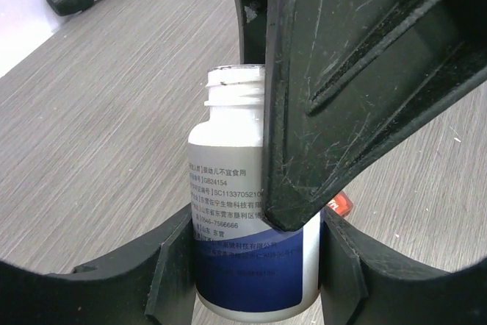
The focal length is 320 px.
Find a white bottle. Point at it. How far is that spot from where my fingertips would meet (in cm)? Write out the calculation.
Where the fingertips would meet: pixel (256, 210), depth ≈ 14.9 cm
White bottle: pixel (255, 262), depth ≈ 10.1 cm
Ahead = object depth - fingertip depth = 10.1 - 14.9 = -4.8 cm
Right of the fingertips ≈ 0.1 cm
Down from the fingertips ≈ 1.1 cm
Straight-line distance = sqrt(ahead^2 + right^2 + down^2) = sqrt((-4.8)^2 + 0.1^2 + 1.1^2) = 4.9 cm
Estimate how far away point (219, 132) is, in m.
0.099
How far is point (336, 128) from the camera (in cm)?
9.3
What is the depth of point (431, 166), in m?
0.381
